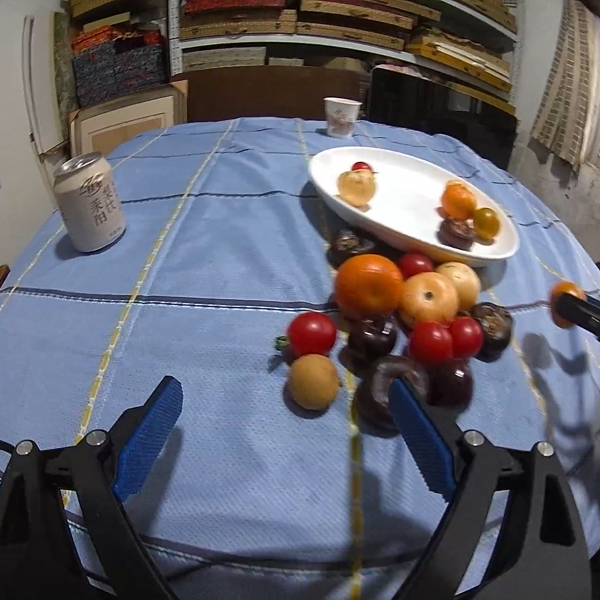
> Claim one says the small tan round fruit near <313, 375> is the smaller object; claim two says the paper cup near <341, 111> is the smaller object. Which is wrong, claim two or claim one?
Claim two
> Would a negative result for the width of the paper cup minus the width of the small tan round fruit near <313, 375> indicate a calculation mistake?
Yes
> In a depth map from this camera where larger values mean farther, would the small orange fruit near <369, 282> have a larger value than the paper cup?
No
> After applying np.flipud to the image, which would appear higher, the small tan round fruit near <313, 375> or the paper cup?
The small tan round fruit
